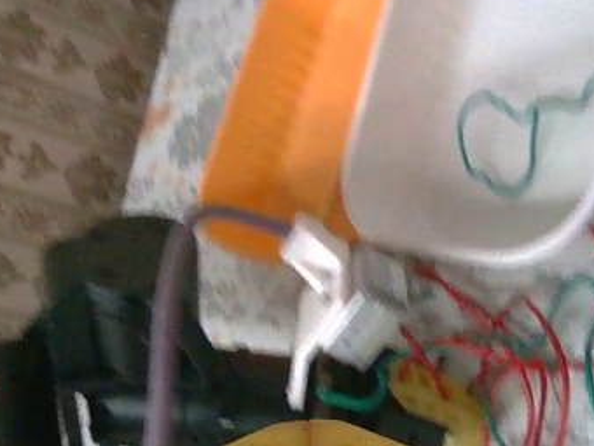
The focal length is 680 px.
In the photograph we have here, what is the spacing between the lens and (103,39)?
2.930 feet

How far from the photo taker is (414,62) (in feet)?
1.383

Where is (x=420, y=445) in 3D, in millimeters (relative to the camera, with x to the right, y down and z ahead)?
(59, 106, 331)

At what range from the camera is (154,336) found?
287 mm

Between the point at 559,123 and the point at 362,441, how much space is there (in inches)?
13.00

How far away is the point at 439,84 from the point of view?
1.415 ft

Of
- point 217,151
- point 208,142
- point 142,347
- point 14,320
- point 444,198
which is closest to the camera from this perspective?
point 142,347

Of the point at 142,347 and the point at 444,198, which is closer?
the point at 142,347

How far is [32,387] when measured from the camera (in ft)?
0.996

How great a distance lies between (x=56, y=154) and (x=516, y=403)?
67.2 centimetres

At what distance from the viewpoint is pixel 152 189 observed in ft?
2.511

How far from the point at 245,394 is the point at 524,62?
25.0cm

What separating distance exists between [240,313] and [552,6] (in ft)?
1.090

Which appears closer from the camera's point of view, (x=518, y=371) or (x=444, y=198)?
(x=518, y=371)

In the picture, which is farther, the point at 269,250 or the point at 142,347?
the point at 269,250

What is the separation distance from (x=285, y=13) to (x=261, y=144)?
108mm

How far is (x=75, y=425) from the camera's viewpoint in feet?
1.021

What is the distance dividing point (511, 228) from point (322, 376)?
0.140 metres

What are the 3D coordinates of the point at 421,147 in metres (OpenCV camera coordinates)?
(0.078, -0.048, 0.428)

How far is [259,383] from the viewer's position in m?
0.332

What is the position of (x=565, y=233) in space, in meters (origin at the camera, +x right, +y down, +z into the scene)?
(0.113, 0.004, 0.286)

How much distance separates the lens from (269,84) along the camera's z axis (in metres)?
0.554

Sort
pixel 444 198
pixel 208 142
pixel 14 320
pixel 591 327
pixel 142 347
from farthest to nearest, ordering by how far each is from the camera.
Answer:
pixel 14 320, pixel 208 142, pixel 444 198, pixel 591 327, pixel 142 347
